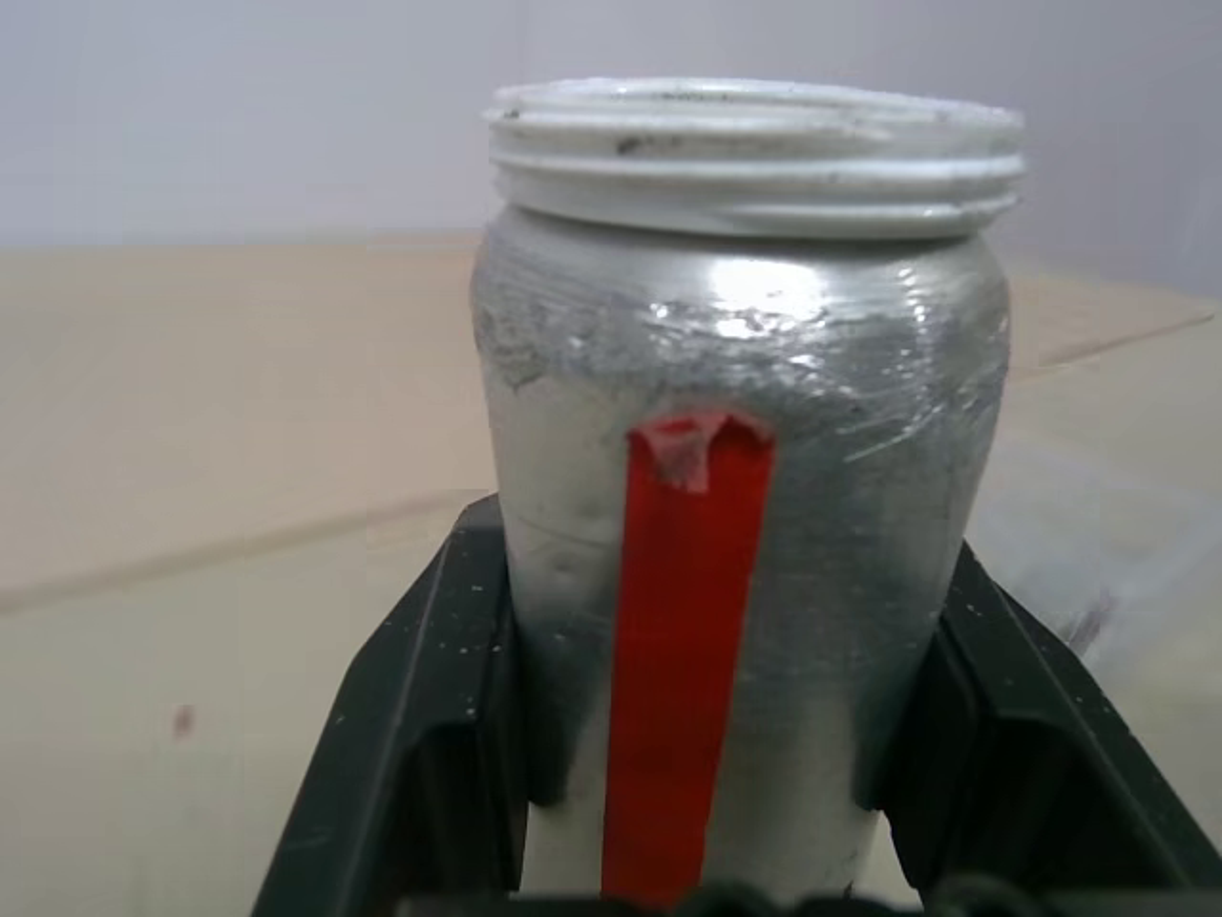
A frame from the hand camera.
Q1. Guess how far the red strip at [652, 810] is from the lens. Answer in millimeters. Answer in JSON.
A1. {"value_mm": 64}

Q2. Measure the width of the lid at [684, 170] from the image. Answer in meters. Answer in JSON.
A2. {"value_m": 0.010}

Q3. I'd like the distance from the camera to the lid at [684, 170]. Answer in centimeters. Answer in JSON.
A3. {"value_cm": 5.2}

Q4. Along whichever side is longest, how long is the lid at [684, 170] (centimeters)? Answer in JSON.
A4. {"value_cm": 4.1}

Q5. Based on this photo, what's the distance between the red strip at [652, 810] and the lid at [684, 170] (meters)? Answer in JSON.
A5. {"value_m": 0.052}

